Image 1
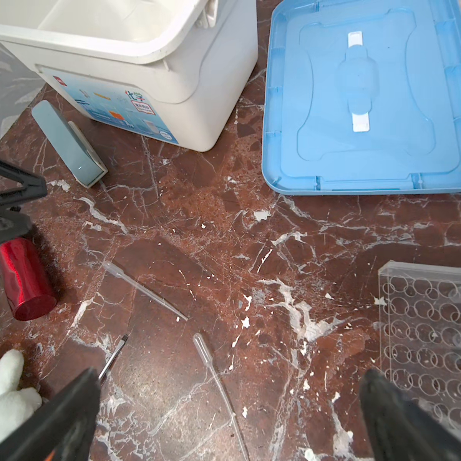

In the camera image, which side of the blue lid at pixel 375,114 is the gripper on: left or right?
left
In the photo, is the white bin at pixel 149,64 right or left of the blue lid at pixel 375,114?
left
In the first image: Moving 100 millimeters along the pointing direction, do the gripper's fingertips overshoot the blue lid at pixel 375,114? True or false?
false
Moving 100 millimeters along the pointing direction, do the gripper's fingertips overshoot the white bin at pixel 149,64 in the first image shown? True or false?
false
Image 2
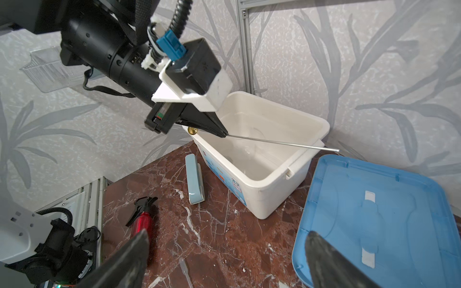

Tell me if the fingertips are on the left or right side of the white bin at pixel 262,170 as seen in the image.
left
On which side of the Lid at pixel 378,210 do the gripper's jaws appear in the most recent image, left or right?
left
